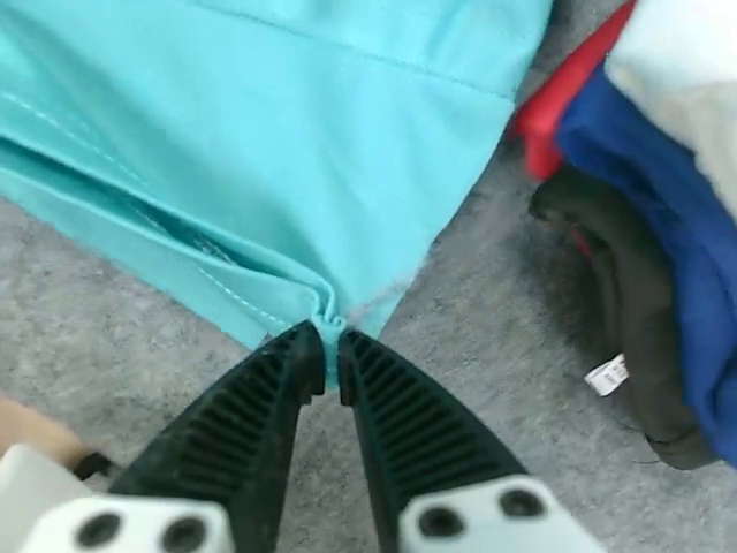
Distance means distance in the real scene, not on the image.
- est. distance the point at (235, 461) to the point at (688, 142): 10.8cm.
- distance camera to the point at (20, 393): 17.3cm.
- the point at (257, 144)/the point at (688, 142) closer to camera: The point at (688, 142).
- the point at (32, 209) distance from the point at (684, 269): 18.5cm.
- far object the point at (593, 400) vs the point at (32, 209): The point at (593, 400).
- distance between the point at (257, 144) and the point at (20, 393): 11.5cm.
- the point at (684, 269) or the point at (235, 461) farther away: The point at (684, 269).
